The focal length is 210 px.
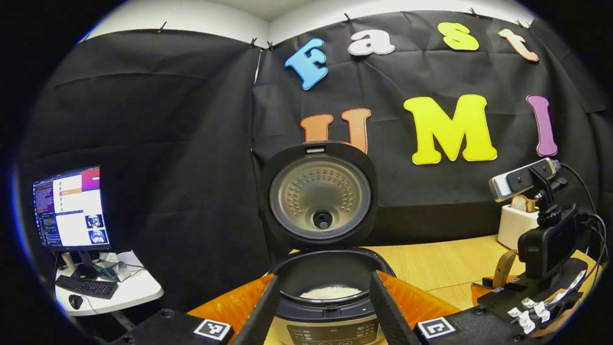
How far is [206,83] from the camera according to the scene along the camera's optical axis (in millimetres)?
819

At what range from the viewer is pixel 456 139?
55.3 cm

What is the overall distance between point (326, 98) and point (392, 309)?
89.6cm

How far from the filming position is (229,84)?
911 mm

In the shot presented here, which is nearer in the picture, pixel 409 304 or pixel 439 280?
pixel 409 304

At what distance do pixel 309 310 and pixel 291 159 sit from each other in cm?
26.3

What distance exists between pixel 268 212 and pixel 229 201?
1.864ft

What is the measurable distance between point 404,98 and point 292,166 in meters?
0.579

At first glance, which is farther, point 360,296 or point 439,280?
point 439,280

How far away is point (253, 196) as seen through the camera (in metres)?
0.958

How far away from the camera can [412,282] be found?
392 mm

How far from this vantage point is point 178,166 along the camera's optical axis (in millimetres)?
728

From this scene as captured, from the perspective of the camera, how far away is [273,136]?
93.2cm

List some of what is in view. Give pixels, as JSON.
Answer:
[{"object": "small white side table", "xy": [132, 288]}, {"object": "lit monitor", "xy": [69, 207]}]

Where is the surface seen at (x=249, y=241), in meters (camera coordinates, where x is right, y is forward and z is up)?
(-0.286, 0.900, -0.370)

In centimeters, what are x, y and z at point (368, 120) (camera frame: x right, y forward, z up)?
(23.6, 74.3, 23.4)

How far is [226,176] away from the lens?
876 millimetres

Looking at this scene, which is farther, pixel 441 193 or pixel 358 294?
pixel 441 193
